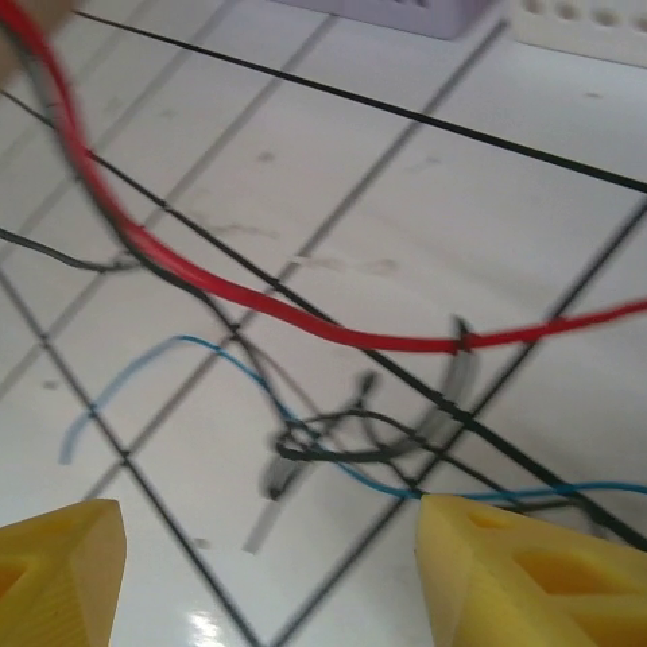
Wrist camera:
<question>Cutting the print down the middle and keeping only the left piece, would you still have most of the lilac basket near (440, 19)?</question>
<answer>No.</answer>
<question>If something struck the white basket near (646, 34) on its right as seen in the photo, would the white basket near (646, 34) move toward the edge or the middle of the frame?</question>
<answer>The middle.</answer>
